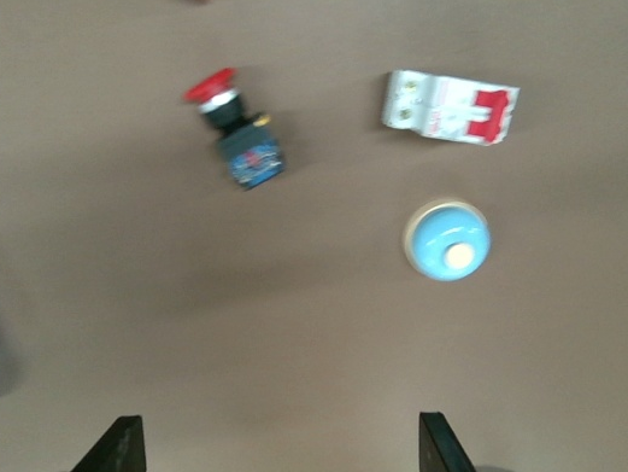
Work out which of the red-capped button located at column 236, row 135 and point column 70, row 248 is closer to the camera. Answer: The red-capped button located at column 236, row 135
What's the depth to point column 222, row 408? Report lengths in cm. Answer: 43.5 cm
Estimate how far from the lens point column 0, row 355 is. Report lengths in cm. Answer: 40.2 cm
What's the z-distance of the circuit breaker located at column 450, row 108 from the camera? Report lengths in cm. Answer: 28.2 cm
